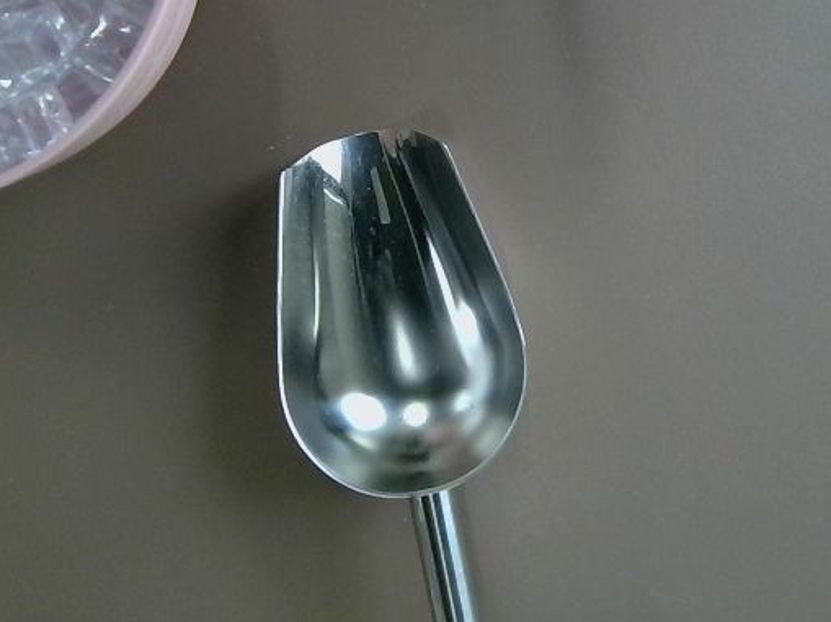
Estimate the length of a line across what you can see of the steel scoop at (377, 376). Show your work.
True size: about 9.8 cm
Edge pixels: (279, 376), (524, 376)
Size in pixels = 524 - 279 = 245 px
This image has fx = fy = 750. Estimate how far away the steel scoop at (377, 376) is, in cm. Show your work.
Distance from the camera = focal length * true size / size in pixels = 750 * 9.8 / 245 = 30.0 cm
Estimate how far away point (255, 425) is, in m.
0.339
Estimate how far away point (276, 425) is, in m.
0.339
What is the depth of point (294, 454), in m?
0.341
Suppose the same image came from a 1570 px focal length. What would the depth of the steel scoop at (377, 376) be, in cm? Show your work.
Distance from the camera = focal length * true size / size in pixels = 1570 * 9.8 / 245 = 62.8 cm
